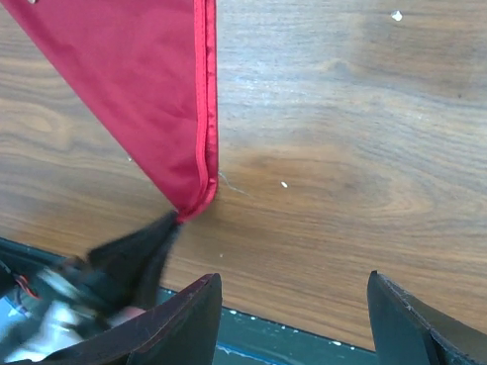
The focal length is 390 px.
[INFO] the bright red cloth napkin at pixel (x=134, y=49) along-axis offset from the gripper tips: 21cm
[INFO] lateral correction for the bright red cloth napkin: Left
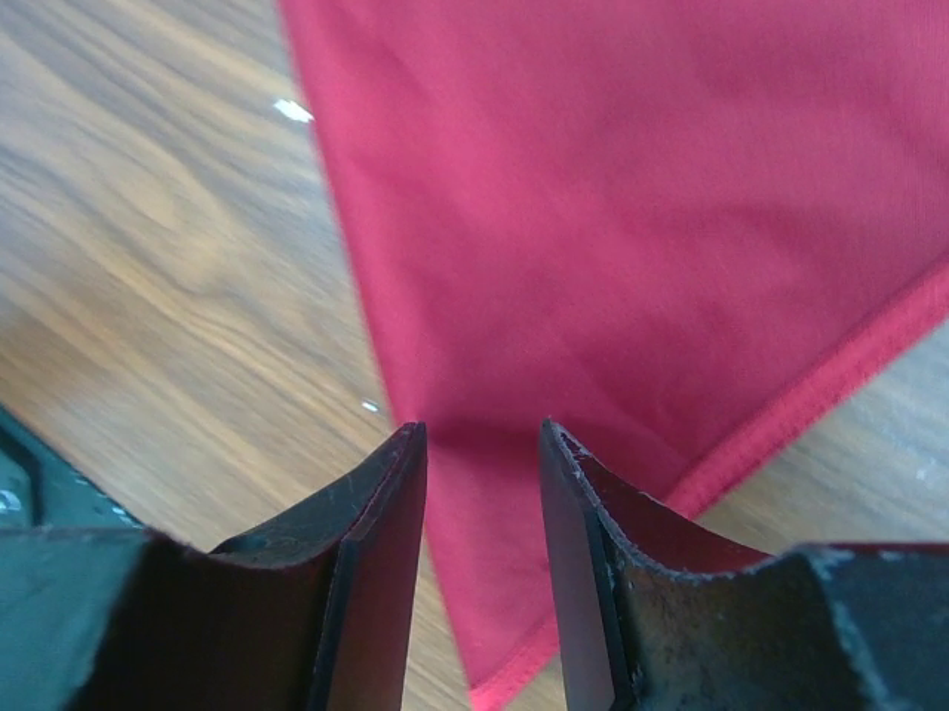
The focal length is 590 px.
[INFO] the cloth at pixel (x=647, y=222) along-axis offset from the gripper tips: 2cm
[INFO] lateral correction for the cloth: Right
